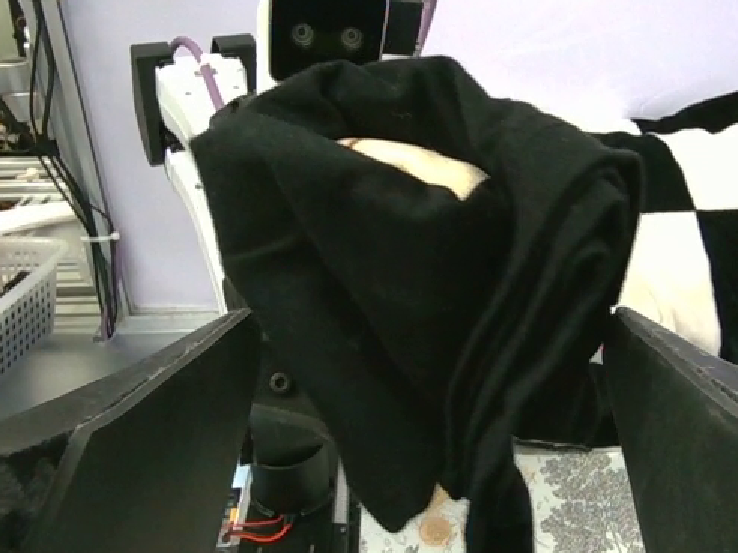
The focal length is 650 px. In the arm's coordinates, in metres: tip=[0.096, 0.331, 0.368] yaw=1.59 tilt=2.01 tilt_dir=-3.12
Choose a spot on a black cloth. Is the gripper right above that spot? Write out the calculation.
Black cloth: at (432, 299)
Where the gripper would land: (428, 320)
Offset right in the image ≈ 0.000 m
Offset up in the image ≈ -0.027 m, after correcting for the viewing angle (in raw pixels, the point is above the landing spot)
Image right, in the arm's axes = (cos(yaw), sin(yaw)) = (cos(1.59), sin(1.59)) = (-0.019, 1.000)
Image up, in the arm's axes = (-sin(yaw), cos(yaw)) = (-1.000, -0.019)
Move = offset right · image right + offset up · image up = 0.000 · (-0.019, 1.000) + (-0.027) · (-1.000, -0.019) = (0.027, 0.001) m
New position = tip + move = (0.096, 0.331) + (0.027, 0.001) = (0.123, 0.332) m
Length of the move = √(0.027² + 0.001²) = 0.027 m
Lined up (within 0.02 m)? 0.027 ≥ 0.02, so no
